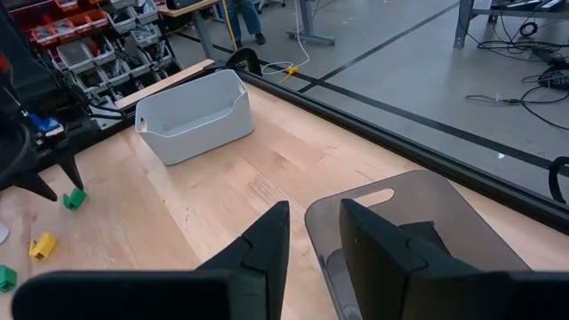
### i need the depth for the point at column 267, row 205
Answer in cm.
Depth: 39.7 cm.

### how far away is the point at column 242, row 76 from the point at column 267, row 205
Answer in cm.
Estimated: 42.0 cm.

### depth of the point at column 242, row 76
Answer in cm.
Estimated at 70.8 cm.

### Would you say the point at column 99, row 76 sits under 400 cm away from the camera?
Yes.

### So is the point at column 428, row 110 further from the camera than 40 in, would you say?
Yes.

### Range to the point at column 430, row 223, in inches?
11.1 in or so.

